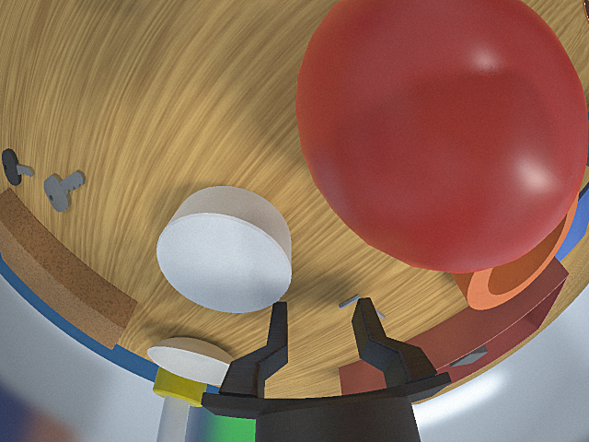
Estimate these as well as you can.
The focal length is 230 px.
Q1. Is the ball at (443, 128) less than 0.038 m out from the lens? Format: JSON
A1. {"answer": true}

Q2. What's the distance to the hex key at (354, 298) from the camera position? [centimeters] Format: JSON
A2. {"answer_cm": 12.4}

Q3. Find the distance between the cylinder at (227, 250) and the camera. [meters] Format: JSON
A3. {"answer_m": 0.077}

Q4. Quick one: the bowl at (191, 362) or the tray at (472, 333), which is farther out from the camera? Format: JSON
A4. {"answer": "bowl"}

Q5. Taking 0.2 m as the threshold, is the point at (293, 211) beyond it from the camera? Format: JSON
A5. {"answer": false}

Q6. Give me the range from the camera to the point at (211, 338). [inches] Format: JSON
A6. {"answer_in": 6.1}

